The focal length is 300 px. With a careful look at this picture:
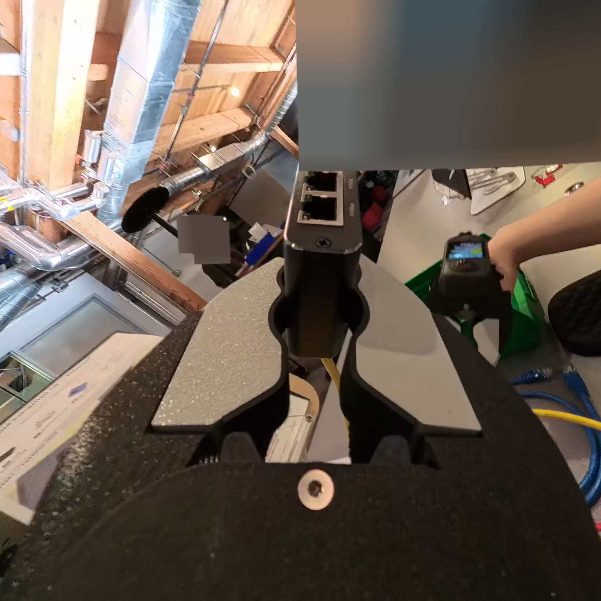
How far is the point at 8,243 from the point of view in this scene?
2.79 meters

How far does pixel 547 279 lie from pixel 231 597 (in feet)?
1.99

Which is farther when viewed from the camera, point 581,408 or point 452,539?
point 581,408

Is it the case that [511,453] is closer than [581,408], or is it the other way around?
[511,453]

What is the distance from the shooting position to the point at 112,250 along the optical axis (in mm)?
3024

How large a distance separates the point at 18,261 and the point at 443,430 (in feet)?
14.42

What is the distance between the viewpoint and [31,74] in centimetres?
208.7

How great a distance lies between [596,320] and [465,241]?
8.17 inches

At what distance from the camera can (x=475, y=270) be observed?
0.26 m

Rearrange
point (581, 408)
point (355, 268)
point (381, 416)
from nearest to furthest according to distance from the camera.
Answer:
point (381, 416) < point (355, 268) < point (581, 408)

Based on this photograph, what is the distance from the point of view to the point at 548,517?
0.05 meters

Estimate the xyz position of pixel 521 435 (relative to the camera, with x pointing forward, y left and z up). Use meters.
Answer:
(0.061, -0.046, -0.027)

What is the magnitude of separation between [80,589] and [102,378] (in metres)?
0.58

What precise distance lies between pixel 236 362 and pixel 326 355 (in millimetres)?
50

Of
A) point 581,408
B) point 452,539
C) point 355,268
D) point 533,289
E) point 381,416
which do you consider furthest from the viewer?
point 533,289

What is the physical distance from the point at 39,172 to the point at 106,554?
11.763ft

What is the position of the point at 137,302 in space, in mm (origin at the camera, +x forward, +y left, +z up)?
(4862, 2496, -5)

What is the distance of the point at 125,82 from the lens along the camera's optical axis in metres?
2.34

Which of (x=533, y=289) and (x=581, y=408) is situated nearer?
(x=581, y=408)

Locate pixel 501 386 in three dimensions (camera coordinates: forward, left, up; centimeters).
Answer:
(7.0, -4.8, -2.0)

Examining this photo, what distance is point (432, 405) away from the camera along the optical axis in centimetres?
6.7

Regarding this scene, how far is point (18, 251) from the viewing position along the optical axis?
9.204ft

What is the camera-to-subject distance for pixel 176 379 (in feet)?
0.25
